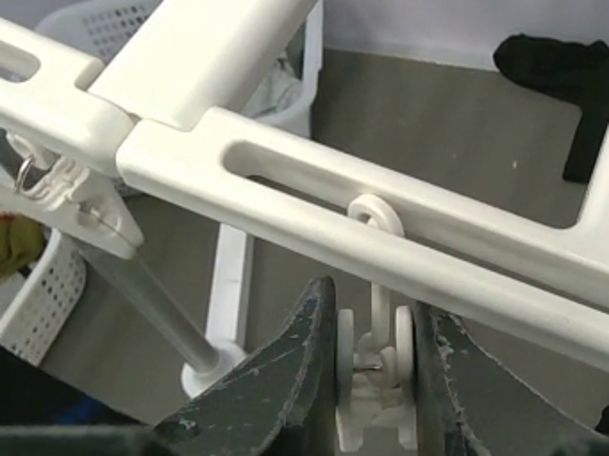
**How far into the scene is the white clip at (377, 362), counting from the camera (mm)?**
123 millimetres

